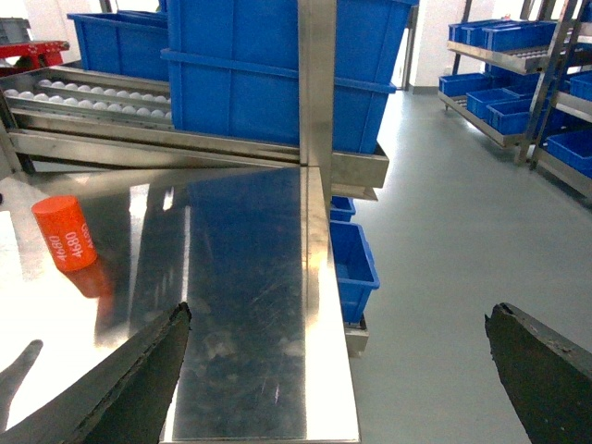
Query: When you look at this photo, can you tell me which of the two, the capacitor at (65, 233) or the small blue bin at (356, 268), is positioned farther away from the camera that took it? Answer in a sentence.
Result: Of the capacitor at (65, 233) and the small blue bin at (356, 268), the more remote from the camera is the small blue bin.
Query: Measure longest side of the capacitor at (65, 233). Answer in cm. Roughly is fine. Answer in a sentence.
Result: The maximum extent of the capacitor at (65, 233) is roughly 9 cm.
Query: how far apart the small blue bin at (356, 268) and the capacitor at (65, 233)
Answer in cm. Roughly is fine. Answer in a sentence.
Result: The segment joining the small blue bin at (356, 268) and the capacitor at (65, 233) has a length of 97 cm.
